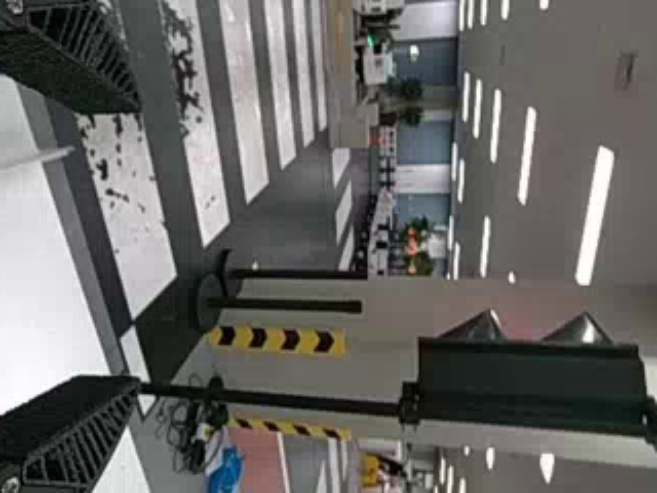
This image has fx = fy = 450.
[request] Under 5 feet from the camera, the spot at 132,450?
[reply] Yes
[request] At what distance from the camera does the spot at 633,79 appear? Write numbers in words.
[reply] Eleven feet
[request] How much depth separates the spot at 553,38 from the spot at 413,179? Write numbers in words.
[reply] Thirty-two feet
[request] How far from the camera would you say the spot at 584,155 is? Write numbers in words.
[reply] Thirteen feet
[request] If I'm looking through this camera, how far away is the spot at 516,393? Write numbers in words.
[reply] Five feet
